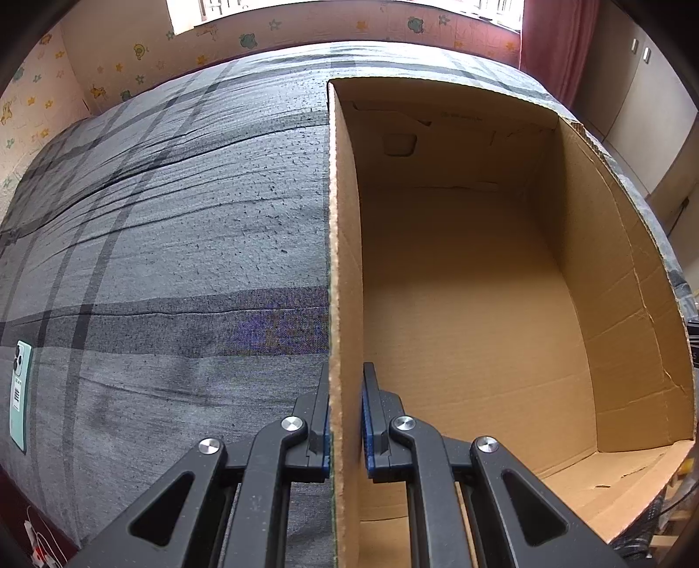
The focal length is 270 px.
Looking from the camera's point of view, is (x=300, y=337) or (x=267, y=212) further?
(x=267, y=212)

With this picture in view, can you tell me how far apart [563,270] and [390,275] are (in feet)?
0.58

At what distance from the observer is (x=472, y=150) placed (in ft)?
0.66

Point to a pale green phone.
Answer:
(20, 396)

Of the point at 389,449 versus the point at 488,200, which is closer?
the point at 389,449

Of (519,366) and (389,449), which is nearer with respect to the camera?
(389,449)

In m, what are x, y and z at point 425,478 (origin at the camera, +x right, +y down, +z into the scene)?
(0.021, 0.046, 0.057)

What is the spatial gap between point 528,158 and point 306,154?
0.25 m

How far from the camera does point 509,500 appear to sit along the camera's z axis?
1.72 inches

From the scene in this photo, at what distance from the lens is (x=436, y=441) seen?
7.0 cm

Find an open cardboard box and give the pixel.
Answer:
[612, 306]

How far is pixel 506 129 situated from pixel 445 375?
0.22 metres

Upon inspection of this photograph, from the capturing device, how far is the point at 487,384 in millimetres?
165

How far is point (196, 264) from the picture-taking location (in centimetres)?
22.1

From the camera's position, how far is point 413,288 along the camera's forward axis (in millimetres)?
199

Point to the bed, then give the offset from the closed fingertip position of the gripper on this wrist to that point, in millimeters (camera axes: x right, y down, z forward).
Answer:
(175,245), offset (-174, -93, 102)

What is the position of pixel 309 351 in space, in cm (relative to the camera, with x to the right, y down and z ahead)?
(-2.5, 3.4, 18.3)

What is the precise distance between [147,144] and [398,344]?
563mm

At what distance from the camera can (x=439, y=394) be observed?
6.51 inches

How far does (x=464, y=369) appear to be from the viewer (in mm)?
171
